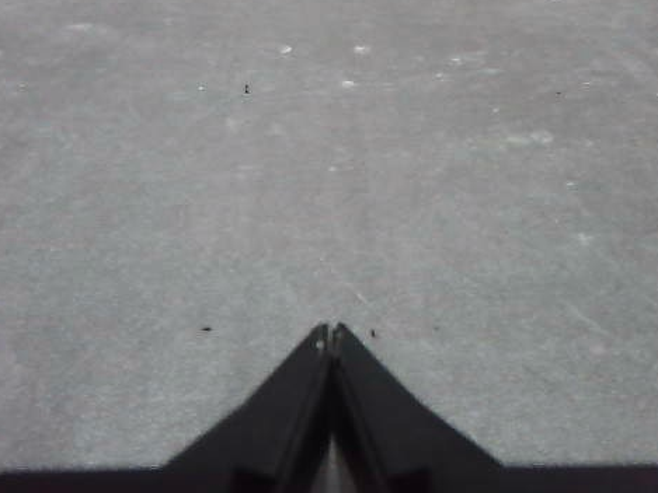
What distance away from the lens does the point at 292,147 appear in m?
0.40

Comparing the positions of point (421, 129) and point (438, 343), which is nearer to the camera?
point (438, 343)

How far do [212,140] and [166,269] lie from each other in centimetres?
12.7

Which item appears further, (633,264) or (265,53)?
(265,53)

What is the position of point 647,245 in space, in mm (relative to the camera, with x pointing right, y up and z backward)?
(164, 1, -330)

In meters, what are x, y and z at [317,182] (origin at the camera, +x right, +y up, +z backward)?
(-0.007, 0.037, -0.369)

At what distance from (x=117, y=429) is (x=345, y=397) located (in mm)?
162

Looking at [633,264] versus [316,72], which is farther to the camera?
[316,72]

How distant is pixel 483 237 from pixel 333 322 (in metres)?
0.10

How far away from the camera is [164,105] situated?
441 mm

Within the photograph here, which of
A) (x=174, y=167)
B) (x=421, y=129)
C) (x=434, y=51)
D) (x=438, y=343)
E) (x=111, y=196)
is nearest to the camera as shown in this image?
(x=438, y=343)

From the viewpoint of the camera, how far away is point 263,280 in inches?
11.87

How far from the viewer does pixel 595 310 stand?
292 mm

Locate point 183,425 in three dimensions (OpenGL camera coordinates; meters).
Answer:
(-0.054, -0.066, -0.239)

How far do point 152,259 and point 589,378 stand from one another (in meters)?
0.20

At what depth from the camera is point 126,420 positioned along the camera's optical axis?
240 mm

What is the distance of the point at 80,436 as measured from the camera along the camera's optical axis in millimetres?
234

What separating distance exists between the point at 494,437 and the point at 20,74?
0.43 m

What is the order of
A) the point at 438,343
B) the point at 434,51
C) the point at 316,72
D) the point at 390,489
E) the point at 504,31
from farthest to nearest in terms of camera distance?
1. the point at 504,31
2. the point at 434,51
3. the point at 316,72
4. the point at 438,343
5. the point at 390,489

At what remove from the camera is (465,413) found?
24.6 centimetres

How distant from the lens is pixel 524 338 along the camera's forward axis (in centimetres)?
27.7

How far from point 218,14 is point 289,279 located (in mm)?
382

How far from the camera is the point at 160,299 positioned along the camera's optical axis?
0.952ft
